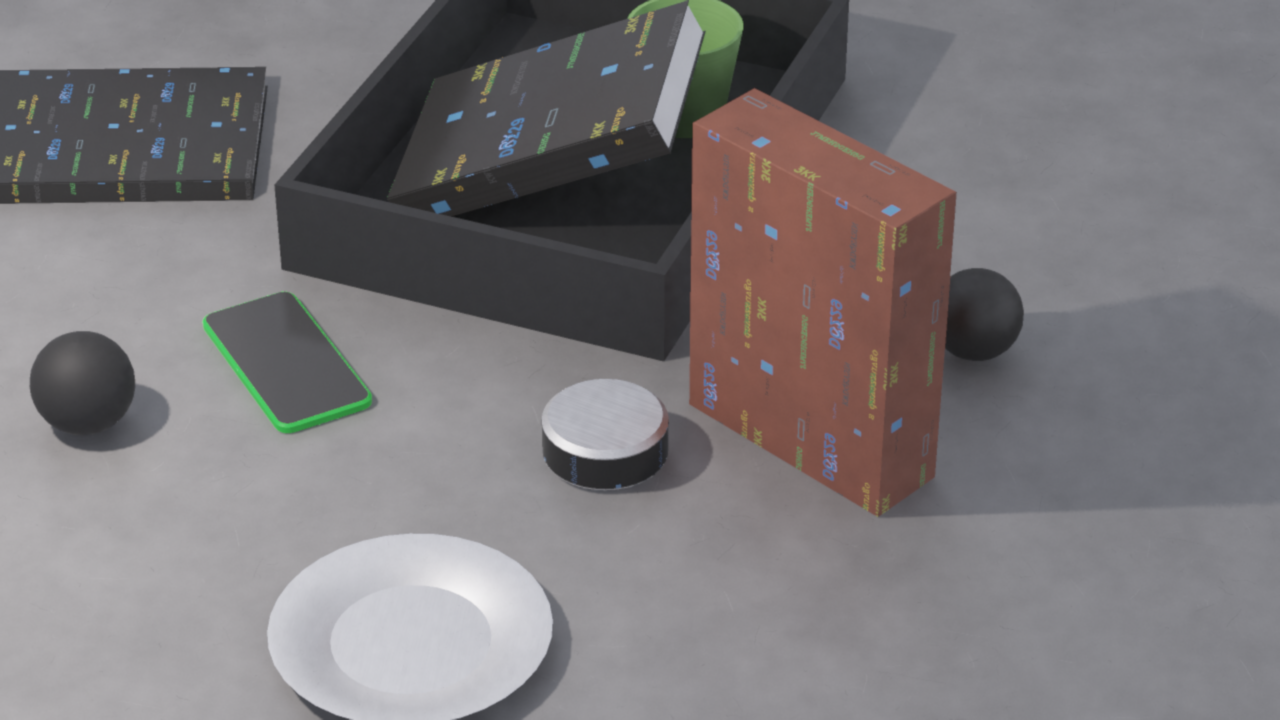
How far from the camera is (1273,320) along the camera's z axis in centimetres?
221.6

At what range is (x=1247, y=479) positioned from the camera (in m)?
2.074

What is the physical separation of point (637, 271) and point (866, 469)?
9.02 inches

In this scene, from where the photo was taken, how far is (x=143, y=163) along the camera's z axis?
92.20 inches

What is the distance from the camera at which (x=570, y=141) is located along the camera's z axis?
2223mm

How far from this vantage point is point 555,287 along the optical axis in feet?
7.135

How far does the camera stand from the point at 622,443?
204.8 centimetres

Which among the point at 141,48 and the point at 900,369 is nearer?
the point at 900,369

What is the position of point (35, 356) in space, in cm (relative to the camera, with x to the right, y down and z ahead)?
(-42.5, -0.2, 218.0)

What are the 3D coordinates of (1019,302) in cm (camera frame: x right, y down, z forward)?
(26.4, -4.0, 215.2)

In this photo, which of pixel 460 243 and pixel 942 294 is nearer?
pixel 942 294

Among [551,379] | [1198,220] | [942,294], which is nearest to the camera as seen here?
[942,294]

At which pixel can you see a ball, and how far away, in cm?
(82, 383), 206.3 cm

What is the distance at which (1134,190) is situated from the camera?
92.42 inches

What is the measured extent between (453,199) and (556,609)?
41.9cm

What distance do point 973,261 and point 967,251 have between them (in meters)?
0.013

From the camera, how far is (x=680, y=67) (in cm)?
226.5

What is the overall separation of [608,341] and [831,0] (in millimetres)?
398
